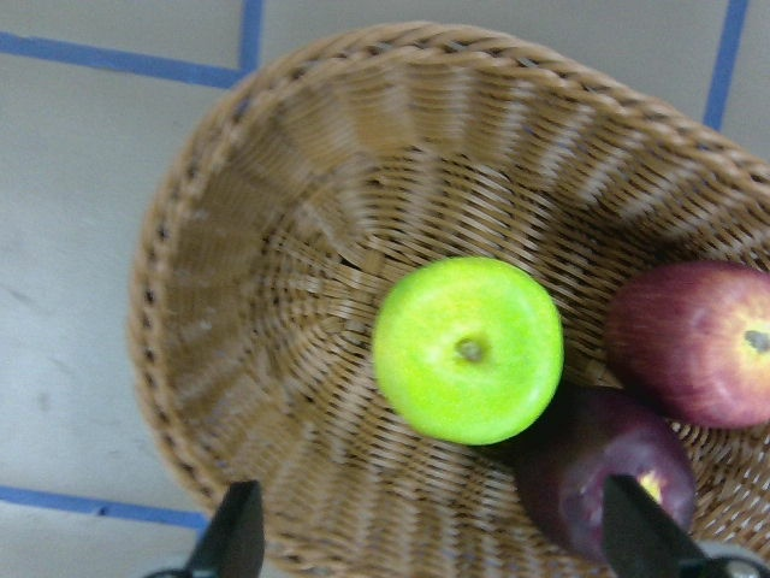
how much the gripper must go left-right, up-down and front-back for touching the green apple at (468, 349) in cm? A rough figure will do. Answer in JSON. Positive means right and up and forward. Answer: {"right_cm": 2, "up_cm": 3, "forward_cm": 7}
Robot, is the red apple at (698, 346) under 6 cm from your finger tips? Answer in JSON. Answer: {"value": false}
